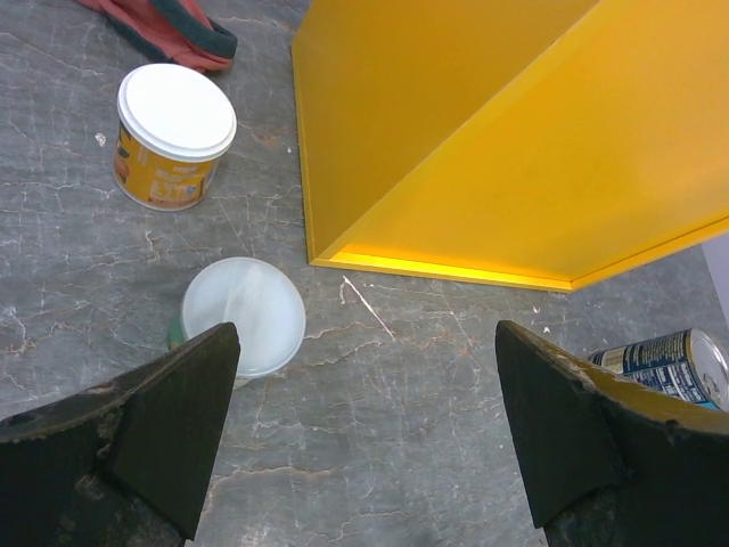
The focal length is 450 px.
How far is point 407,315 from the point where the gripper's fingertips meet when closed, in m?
0.25

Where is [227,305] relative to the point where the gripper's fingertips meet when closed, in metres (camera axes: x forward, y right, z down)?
(0.088, -0.075, -0.002)

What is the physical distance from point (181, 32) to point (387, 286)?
256mm

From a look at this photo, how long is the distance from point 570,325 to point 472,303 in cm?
15.5

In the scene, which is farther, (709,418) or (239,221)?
(239,221)

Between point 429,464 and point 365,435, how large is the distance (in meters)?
0.06

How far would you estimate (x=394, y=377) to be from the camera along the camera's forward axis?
361mm

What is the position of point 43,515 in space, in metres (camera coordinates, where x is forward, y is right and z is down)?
(0.063, -0.047, 0.035)

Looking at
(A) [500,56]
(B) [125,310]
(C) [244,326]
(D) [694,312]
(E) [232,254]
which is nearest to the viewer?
(A) [500,56]

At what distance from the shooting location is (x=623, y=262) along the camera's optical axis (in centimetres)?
47.8

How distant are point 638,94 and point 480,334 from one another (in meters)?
0.26

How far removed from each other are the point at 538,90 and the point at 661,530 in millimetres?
193

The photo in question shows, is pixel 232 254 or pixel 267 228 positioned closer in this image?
pixel 232 254

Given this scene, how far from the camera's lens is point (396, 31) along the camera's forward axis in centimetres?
27.5

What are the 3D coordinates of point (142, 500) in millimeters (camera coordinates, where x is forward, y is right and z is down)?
(87, -45, 45)

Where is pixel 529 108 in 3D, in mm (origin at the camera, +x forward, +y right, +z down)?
(221, 79, -82)

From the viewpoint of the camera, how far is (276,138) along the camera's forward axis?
0.39 m

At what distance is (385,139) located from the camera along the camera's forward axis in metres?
0.28

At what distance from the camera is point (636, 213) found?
364 mm

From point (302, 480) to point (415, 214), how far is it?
0.20 meters

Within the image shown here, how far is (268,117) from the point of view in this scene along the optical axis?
39.1 cm

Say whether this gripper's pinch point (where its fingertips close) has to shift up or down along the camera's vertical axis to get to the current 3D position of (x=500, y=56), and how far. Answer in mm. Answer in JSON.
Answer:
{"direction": "up", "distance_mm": 118}

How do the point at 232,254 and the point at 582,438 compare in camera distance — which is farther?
the point at 232,254

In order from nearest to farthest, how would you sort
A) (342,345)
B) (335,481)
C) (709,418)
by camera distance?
(709,418)
(335,481)
(342,345)

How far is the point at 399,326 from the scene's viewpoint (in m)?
0.38

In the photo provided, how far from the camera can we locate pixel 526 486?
0.392 feet

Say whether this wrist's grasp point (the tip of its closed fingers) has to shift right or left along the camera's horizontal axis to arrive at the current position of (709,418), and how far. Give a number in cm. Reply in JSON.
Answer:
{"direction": "right", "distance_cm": 5.5}
